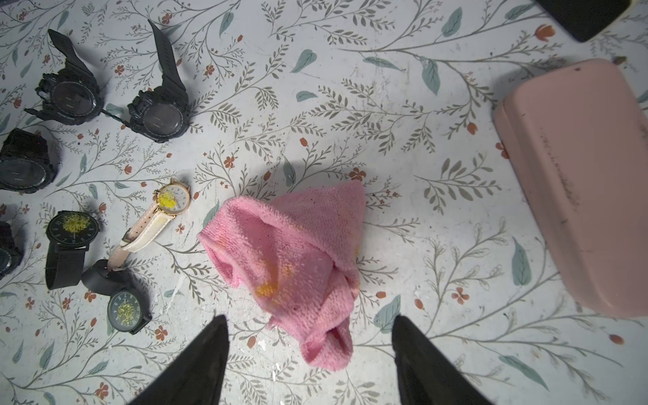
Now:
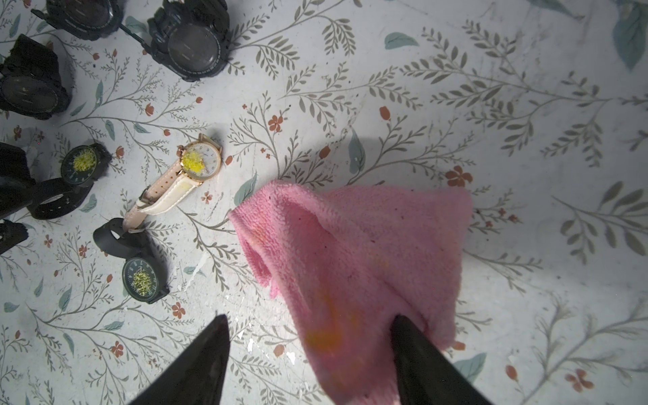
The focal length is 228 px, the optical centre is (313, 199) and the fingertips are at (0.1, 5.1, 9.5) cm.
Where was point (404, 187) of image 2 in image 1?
[319, 186]
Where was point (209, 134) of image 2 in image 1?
[178, 179]
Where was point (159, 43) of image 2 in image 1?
[136, 119]
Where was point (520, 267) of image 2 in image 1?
[406, 226]
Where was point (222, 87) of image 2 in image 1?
[186, 143]
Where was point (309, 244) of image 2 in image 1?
[255, 234]
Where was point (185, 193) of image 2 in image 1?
[161, 227]
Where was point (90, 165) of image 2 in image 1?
[79, 226]
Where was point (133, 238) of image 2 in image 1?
[117, 275]
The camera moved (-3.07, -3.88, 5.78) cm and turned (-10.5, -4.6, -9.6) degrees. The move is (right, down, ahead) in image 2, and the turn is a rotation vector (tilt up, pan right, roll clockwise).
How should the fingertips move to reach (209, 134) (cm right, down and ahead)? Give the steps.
Same point in image 1: (178, 179)
Lens distortion: small, but non-square pixels can throw off triangulation
Estimated depth ≈ 20.5 cm
Right of the camera ≈ -9.4 cm
Down from the camera ≈ -5.4 cm
From the fingertips = (right, down, depth) - fingertips = (-9.4, -5.4, 20.5) - (0.1, 5.1, 9.5) = (-9.5, -10.5, 11.0) cm
Between the fingers? no
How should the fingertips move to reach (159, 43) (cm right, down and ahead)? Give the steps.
Same point in image 1: (136, 119)
Lens distortion: small
Without the rotation = (136, 119) rotated by (10.5, 4.6, 9.6) degrees = (168, 46)
Parallax in x = 168 - 159 = 9 px, too small to triangulate
Estimated depth ≈ 16.3 cm
Right of the camera ≈ -11.1 cm
Down from the camera ≈ -10.4 cm
From the fingertips = (right, down, depth) - fingertips = (-11.1, -10.4, 16.3) - (0.1, 5.1, 9.5) = (-11.2, -15.5, 6.8) cm
Between the fingers? no
